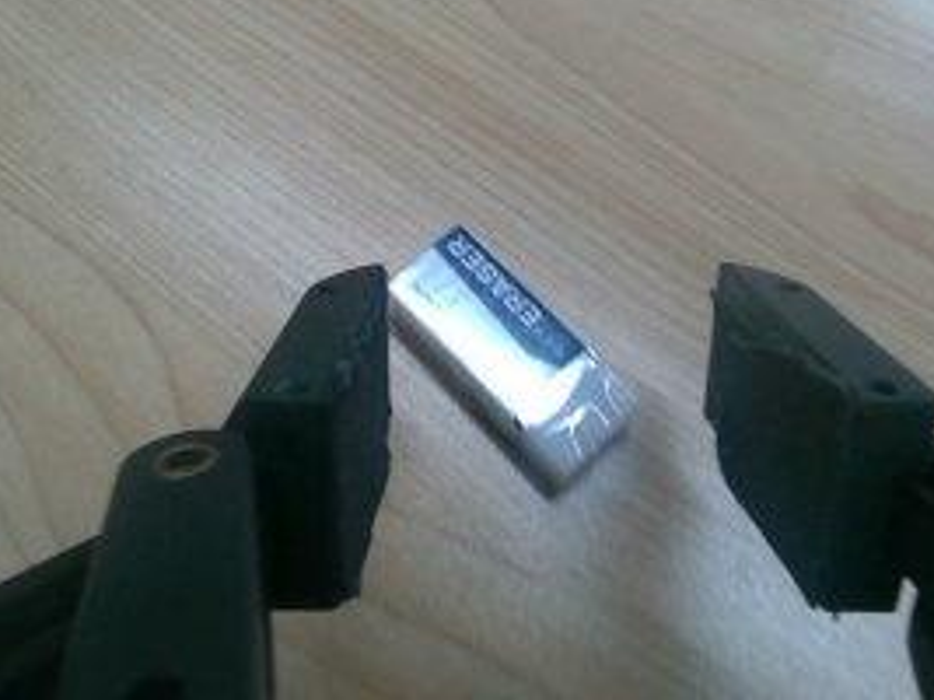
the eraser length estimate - 0.043 m.
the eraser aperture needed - 0.019 m.
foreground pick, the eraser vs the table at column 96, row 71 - The eraser.
